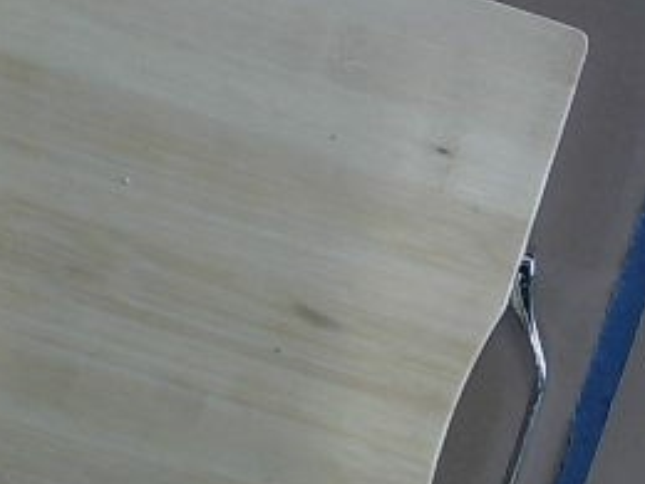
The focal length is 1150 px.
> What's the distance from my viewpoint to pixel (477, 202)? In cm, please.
Roughly 32.3 centimeters.
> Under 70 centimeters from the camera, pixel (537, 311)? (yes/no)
Yes.
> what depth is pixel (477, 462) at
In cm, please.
Roughly 33.7 centimeters.
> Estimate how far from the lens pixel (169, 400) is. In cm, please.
Roughly 33.7 centimeters.
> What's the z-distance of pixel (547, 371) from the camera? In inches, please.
Roughly 13.1 inches.
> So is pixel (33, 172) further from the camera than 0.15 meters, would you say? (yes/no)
Yes.
